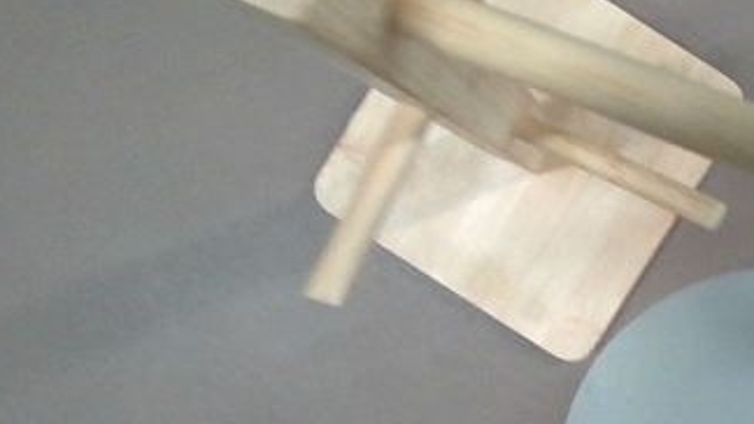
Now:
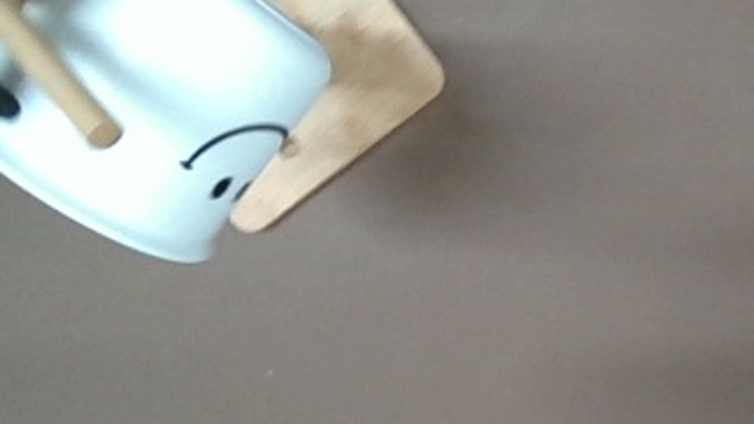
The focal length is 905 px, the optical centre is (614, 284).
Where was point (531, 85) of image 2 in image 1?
out of view
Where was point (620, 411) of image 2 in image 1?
out of view
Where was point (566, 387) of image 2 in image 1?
out of view
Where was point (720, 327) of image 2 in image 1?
out of view
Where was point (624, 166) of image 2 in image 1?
out of view
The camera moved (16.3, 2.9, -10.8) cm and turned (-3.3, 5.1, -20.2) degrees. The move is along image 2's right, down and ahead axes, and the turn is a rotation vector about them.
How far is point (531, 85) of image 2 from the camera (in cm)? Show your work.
Match in image 1: out of view, so can't triangulate
Depth by eye ≈ 56.5 cm
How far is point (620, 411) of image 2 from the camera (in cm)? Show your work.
Match in image 1: out of view, so can't triangulate
Depth by eye ≈ 59.2 cm
